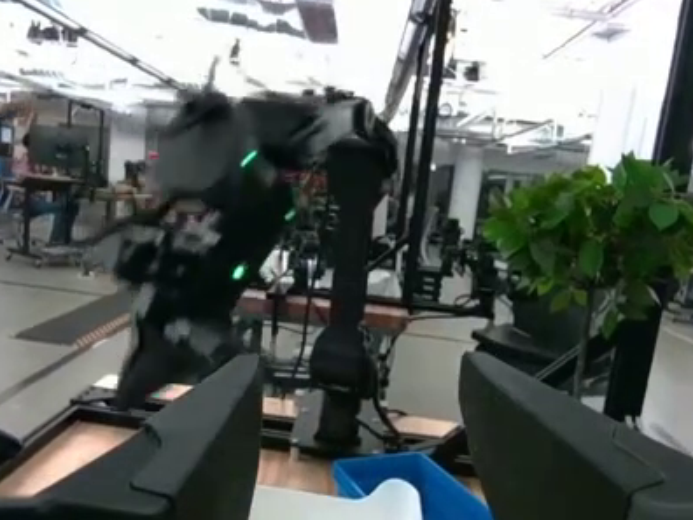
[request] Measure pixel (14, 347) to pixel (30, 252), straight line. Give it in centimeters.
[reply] 248.4 cm
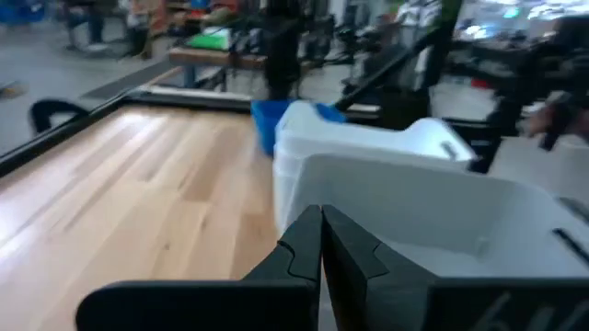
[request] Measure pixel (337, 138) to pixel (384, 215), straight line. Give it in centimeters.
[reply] 14.0 cm
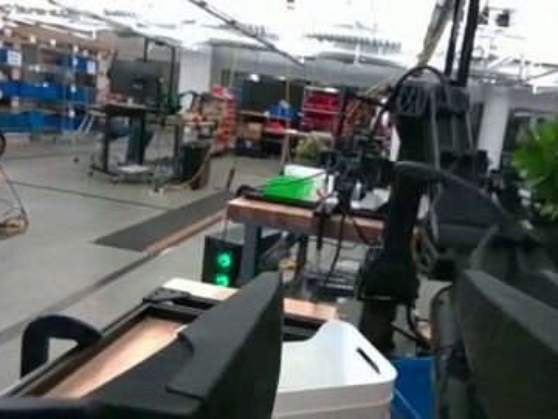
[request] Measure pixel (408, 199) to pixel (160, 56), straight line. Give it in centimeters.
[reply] 540.9 cm
